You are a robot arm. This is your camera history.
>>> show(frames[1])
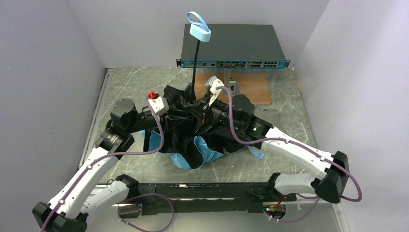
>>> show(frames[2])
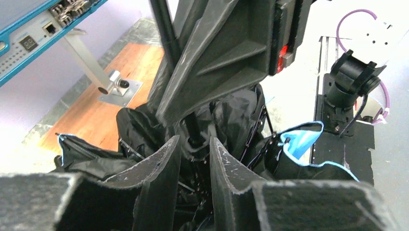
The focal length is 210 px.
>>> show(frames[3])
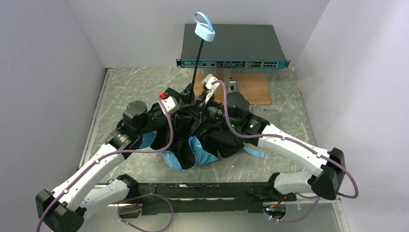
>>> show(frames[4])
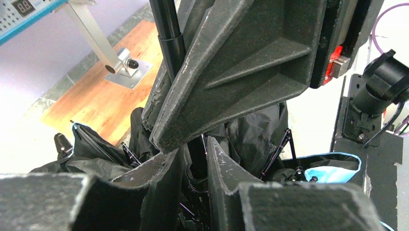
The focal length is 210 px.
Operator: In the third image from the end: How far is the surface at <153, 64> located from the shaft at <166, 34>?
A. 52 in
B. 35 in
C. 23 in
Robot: C
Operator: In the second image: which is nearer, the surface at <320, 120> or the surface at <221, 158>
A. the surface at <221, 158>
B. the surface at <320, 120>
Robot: A
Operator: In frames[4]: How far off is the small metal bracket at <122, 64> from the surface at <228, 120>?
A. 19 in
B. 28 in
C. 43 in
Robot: A
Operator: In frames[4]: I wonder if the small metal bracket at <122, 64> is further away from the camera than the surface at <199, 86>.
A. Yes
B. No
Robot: A
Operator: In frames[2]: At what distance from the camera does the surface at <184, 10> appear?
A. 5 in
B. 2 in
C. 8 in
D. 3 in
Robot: A
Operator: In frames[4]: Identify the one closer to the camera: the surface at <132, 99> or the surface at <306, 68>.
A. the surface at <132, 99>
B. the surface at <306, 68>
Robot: B
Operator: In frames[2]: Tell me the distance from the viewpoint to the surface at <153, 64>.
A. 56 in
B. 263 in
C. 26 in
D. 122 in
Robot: C
